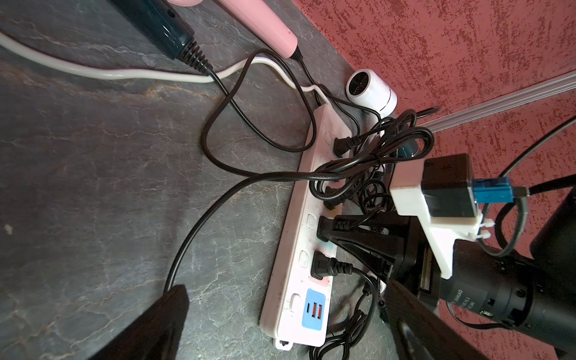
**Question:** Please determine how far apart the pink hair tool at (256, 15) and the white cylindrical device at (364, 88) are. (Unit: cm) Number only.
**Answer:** 26.1

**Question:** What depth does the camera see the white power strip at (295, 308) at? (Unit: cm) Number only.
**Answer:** 20.5

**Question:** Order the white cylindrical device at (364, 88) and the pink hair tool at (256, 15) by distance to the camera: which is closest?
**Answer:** pink hair tool

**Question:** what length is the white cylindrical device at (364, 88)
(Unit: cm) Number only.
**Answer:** 12.4

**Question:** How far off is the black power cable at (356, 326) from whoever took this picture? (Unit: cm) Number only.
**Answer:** 27.4

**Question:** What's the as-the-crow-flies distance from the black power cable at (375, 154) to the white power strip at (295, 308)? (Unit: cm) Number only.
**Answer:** 16.3

